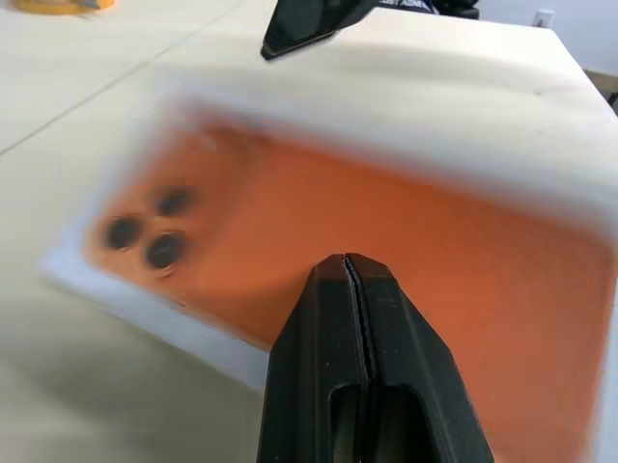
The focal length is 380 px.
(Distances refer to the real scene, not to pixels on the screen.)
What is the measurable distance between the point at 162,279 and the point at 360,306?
67 millimetres

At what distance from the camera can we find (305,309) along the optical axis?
0.233ft

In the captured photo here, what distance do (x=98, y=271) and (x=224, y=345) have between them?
5.2 centimetres

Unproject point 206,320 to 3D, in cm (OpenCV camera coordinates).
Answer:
(-2.8, 2.4, 10.3)

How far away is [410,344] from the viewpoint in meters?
0.063

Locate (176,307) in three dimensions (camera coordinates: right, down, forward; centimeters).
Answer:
(-3.7, 2.1, 10.6)

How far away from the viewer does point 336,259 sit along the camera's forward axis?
0.295ft

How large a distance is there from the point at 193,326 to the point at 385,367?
2.43 inches

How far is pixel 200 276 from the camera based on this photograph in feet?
0.364

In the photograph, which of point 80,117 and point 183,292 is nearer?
point 183,292

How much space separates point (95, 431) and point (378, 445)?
9.1 centimetres

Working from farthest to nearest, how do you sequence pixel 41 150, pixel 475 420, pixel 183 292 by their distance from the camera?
pixel 41 150, pixel 183 292, pixel 475 420

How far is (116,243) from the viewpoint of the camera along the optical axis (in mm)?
121

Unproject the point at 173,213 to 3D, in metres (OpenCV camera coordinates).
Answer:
(-0.045, -0.006, 0.125)

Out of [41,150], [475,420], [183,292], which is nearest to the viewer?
[475,420]

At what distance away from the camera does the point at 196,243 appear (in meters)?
0.118

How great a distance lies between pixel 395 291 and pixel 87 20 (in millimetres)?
465

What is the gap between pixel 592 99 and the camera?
331 mm

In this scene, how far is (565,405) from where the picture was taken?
0.084m

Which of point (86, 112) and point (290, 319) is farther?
point (86, 112)

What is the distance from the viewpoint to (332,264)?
87mm
